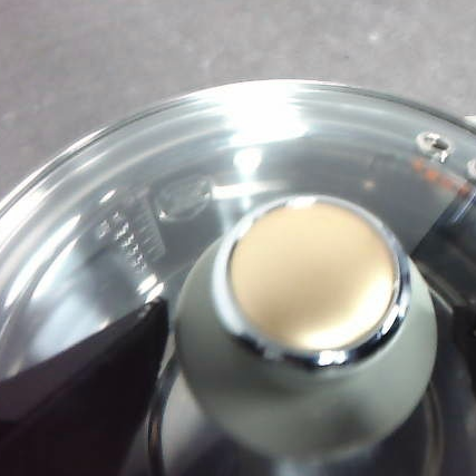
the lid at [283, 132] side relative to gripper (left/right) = Left
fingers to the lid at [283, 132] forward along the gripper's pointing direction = 107 mm
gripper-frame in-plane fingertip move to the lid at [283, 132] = 13 mm to the left; 26 mm up
